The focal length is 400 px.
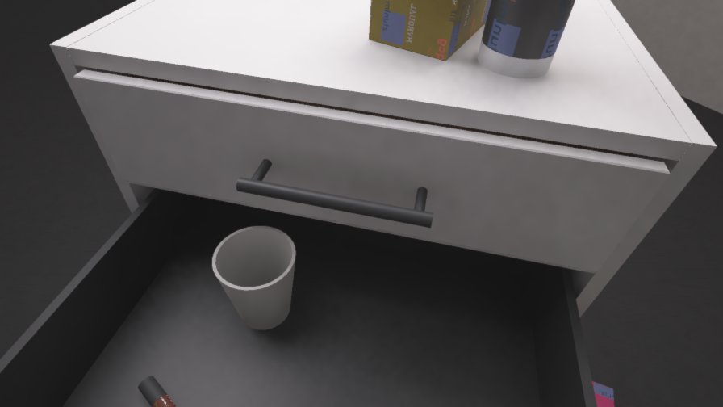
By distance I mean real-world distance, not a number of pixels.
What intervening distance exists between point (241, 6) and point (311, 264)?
27.9 cm

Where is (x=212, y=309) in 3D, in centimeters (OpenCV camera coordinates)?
(-15.5, 11.0, 42.0)

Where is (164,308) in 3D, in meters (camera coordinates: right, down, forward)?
(-0.204, 0.109, 0.418)

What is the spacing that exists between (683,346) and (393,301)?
158.0cm

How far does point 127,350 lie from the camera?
384 mm

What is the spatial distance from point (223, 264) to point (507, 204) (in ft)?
0.839

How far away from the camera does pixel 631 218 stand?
286 millimetres

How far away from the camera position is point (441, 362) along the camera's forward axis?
0.391m

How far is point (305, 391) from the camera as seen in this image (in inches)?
14.38

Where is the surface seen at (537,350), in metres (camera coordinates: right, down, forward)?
(0.173, 0.145, 0.399)

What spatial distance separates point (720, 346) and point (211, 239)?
6.051 feet

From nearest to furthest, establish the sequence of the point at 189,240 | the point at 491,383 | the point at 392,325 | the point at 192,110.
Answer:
the point at 192,110 → the point at 491,383 → the point at 392,325 → the point at 189,240

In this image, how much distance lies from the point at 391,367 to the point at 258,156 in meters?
0.232

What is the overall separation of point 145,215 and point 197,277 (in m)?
0.088

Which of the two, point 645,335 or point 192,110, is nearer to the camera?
point 192,110

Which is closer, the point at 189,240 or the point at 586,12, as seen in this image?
the point at 586,12

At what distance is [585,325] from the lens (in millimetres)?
1502

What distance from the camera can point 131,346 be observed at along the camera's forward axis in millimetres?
387

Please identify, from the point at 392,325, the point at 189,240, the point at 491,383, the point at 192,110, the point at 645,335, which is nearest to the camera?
the point at 192,110

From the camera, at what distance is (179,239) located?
0.478m

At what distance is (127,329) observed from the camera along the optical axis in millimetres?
399

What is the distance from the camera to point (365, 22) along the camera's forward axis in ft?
1.229

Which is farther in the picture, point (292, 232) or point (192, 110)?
point (292, 232)
